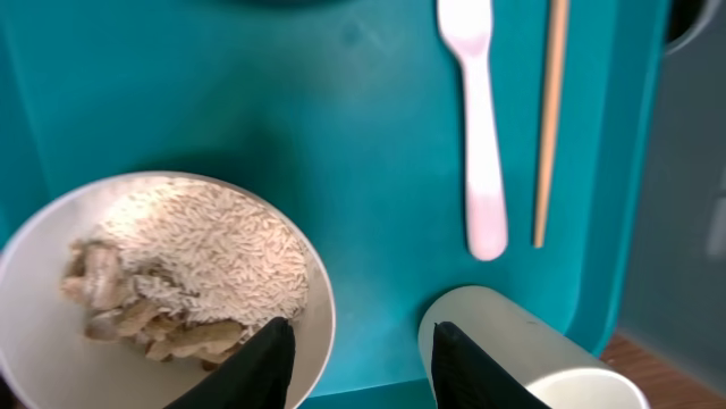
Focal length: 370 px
- How much space is there between your fingertips and the white fork (mm)? No need to be exact. Format: JSON
- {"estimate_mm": 119}
- What is the separation between the fingertips and the white bowl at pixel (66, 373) (mm)? No need to be exact. Format: JSON
- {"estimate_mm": 142}
